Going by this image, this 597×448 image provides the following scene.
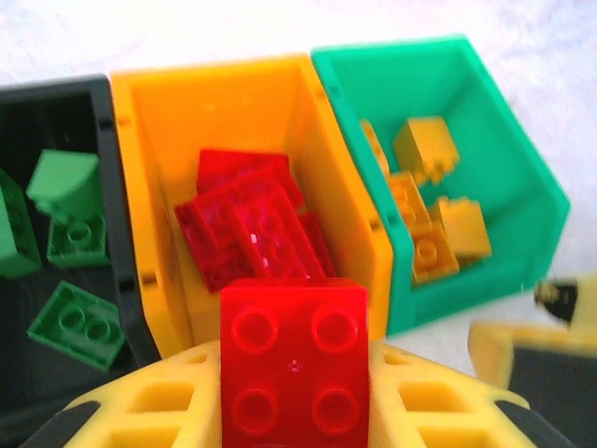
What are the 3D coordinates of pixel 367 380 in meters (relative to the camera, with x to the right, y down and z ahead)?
(0.014, 0.030, 0.070)

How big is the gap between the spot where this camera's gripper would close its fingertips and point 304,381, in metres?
0.023

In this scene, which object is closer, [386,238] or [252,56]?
[386,238]

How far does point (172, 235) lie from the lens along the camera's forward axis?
0.786 ft

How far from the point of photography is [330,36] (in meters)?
0.353

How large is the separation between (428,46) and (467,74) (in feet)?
0.117

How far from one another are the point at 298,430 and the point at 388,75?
0.248 meters

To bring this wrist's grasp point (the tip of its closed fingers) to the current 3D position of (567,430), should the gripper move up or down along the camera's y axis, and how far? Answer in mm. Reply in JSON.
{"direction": "down", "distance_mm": 31}

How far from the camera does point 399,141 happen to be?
0.969 feet

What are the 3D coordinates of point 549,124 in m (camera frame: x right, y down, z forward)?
(0.249, -0.097, 0.351)

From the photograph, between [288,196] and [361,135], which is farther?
[288,196]

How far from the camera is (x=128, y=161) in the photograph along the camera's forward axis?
18.4 cm

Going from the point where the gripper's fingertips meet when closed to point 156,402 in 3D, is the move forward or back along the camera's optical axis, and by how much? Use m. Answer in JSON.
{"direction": "back", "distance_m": 0.029}

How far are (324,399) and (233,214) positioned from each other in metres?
0.151

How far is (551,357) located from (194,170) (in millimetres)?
234

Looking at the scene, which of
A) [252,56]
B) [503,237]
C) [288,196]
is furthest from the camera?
[252,56]

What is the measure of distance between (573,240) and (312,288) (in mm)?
328

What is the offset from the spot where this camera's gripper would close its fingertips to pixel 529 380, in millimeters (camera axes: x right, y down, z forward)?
(81, 18, 32)

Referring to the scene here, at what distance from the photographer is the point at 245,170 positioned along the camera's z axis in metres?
0.249

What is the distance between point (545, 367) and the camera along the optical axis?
0.120m

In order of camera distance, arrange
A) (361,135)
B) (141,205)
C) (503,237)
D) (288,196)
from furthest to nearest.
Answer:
(503,237) > (288,196) > (361,135) > (141,205)

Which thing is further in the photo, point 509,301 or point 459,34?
point 459,34

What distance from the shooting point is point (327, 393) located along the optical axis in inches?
2.68

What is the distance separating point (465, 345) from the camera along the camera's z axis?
0.255 metres

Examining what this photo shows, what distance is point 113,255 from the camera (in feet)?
0.544

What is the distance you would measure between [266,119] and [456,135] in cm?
14.6

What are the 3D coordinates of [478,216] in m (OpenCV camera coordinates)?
(0.130, -0.006, 0.256)
